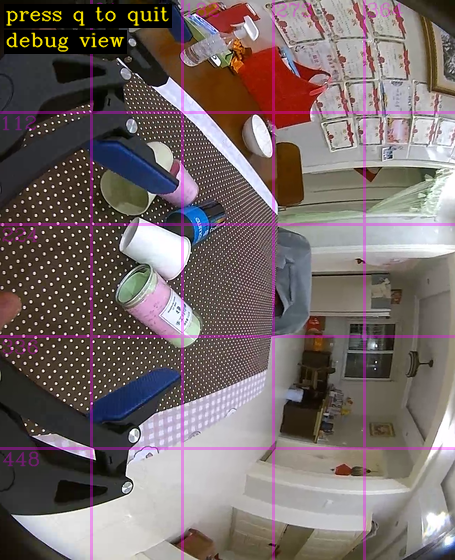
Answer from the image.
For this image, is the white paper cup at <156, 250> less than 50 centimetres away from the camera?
Yes.
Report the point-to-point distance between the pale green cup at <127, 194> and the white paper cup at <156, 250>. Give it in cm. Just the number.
9.9
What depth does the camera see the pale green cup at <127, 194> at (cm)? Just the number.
26.5
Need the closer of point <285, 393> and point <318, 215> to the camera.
point <318, 215>
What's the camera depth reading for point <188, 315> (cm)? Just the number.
30.8
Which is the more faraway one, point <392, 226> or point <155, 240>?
point <392, 226>
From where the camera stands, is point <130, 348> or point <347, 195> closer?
point <130, 348>
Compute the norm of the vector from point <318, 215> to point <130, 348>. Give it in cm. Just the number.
240.1
